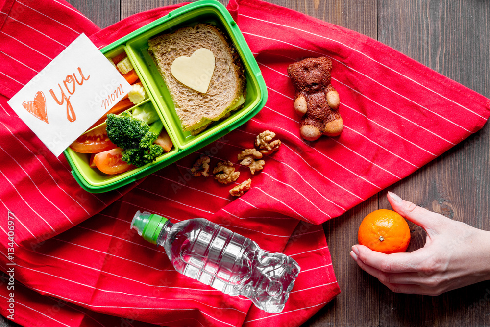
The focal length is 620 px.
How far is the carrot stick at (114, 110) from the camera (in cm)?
66.9
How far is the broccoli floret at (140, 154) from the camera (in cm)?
64.9
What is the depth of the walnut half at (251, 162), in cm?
70.7
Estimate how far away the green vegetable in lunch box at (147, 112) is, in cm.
67.1
